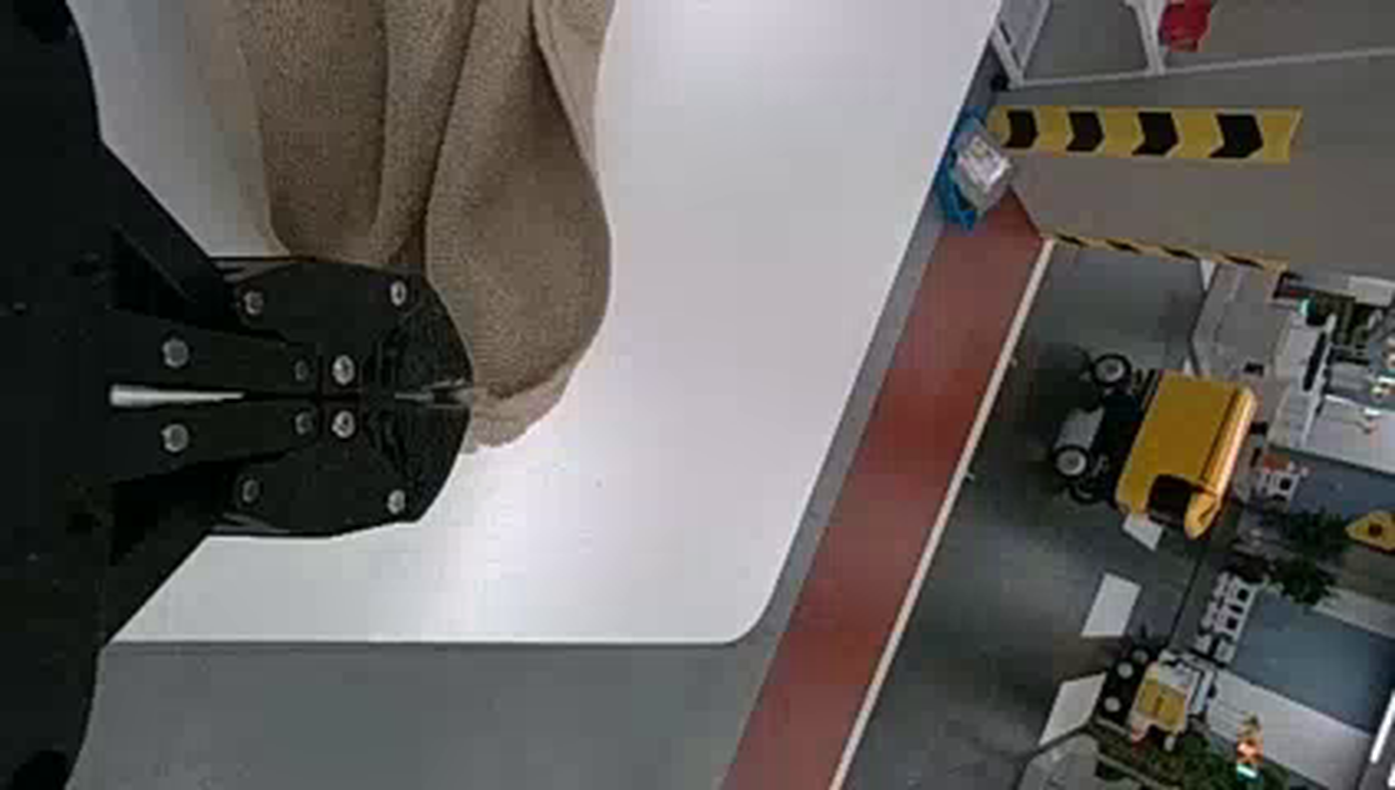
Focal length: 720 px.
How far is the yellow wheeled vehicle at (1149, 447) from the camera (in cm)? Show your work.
Real span ≈ 73.3 cm
Endpoints: (1129, 510), (1173, 372)
Apparent span = √((1173 - 1129)² + (510 - 372)²) = 145 px
Depth = focal length · real span / apparent span = 720 · 73.3 / 145 = 364.0 cm
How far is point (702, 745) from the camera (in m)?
2.075
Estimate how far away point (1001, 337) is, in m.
2.863
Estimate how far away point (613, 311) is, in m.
0.383
